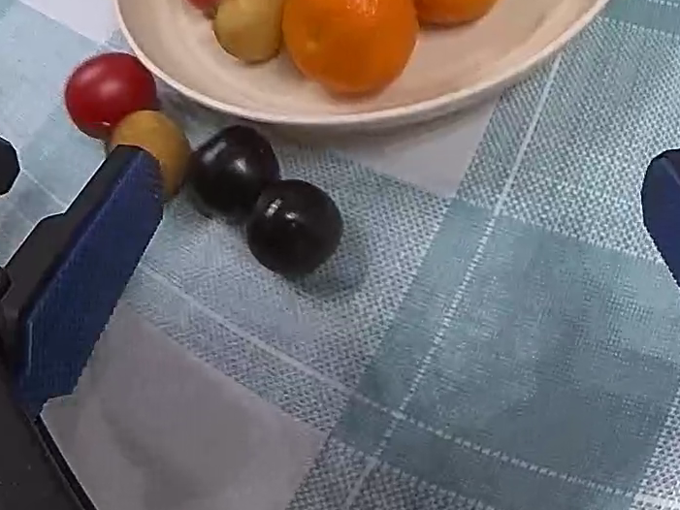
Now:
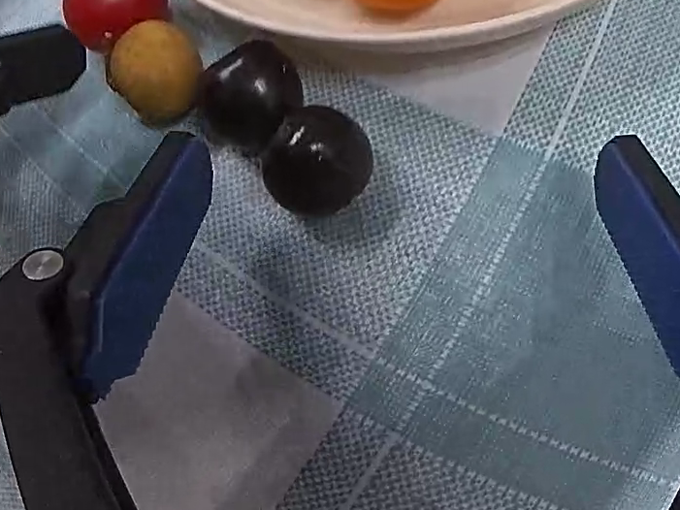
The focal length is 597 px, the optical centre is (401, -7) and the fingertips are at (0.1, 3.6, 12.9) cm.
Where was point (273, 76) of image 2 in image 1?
[252, 156]
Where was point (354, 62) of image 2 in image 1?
[322, 140]
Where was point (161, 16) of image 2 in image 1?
[151, 107]
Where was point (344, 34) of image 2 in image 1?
[311, 118]
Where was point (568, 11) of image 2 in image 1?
[512, 81]
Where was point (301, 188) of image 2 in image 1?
[280, 251]
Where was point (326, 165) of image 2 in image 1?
[300, 231]
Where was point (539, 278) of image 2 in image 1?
[496, 320]
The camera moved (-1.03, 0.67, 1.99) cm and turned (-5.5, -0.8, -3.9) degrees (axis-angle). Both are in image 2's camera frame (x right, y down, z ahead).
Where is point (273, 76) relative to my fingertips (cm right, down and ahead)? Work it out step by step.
Match in image 1: (252, 156)
Lens distortion: too large to triangulate
Depth by eye ≈ 13.4 cm
Right of the camera = (x − centre x) × depth / focal length = (273 − 401) × 13.4 / 597 = -2.9 cm
Down from the camera = (y − centre y) × depth / focal length = (76 − (-7)) × 13.4 / 597 = 1.9 cm
Offset = (right, down, depth) − fingertips = (-2.9, 1.9, 13.4) − (0.1, 3.6, 12.9) = (-3.0, -1.7, 0.5) cm
Between the fingers? maybe
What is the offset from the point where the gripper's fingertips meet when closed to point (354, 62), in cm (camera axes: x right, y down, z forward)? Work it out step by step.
Match in image 1: (322, 140)
Lens distortion: small
With the camera's turn undone = (322, 140) rotated by (5.5, 0.8, 3.9) degrees = (324, 75)
Parallax in x = 324 − 354 = -30 px
Pixels from centre = 324 − 401 = -77 px
Depth = (focal length × move right − pixels from centre × move ahead) / parallax = (597 × (-1.03) − (-77) × 1.99) / (-30) = (-614.91 − (-153.23)) / (-30) = -461.68 / (-30) = 15.4 cm
Right of the camera = (x − centre x) × depth / focal length = (354 − 401) × 15.4 / 597 = -1.2 cm
Down from the camera = (y − centre y) × depth / focal length = (62 − (-7)) × 15.4 / 597 = 1.8 cm
Offset = (right, down, depth) − fingertips = (-1.2, 1.8, 15.4) − (0.1, 3.6, 12.9) = (-1.3, -1.8, 2.5) cm
Between the fingers? no
